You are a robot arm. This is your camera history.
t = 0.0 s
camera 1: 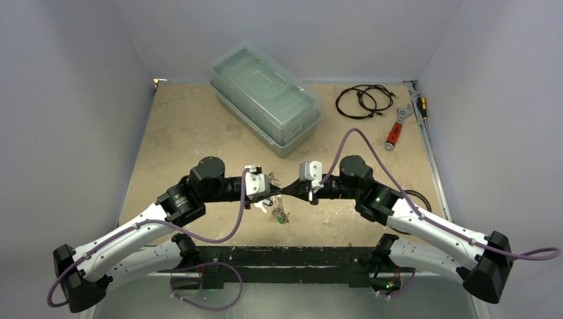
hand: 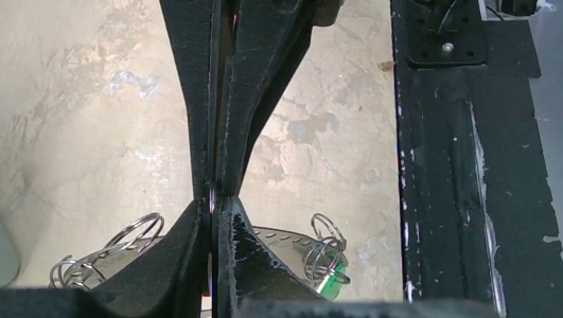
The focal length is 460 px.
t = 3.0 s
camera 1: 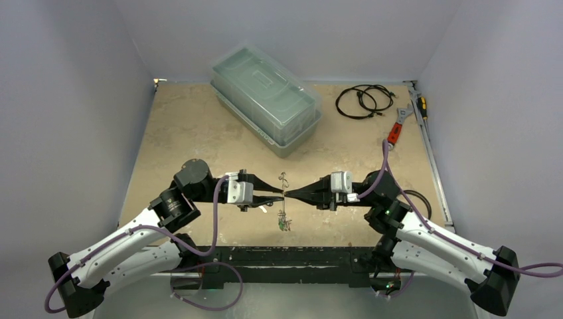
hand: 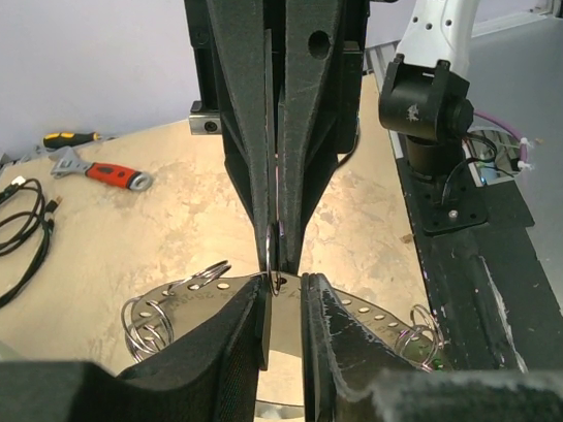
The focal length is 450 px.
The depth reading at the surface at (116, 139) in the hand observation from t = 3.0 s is 80.9 cm.
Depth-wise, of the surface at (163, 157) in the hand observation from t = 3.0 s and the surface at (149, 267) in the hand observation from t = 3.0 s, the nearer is the surface at (149, 267) in the hand observation from t = 3.0 s.
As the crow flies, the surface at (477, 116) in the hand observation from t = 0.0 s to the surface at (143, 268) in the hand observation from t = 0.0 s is 38.2 cm.
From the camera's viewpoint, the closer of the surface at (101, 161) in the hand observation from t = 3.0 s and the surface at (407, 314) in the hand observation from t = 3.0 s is the surface at (407, 314) in the hand observation from t = 3.0 s.
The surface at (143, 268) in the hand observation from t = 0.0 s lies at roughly 8.7 cm from the camera.
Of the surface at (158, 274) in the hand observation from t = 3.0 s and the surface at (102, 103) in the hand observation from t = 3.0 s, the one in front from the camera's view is the surface at (158, 274) in the hand observation from t = 3.0 s.
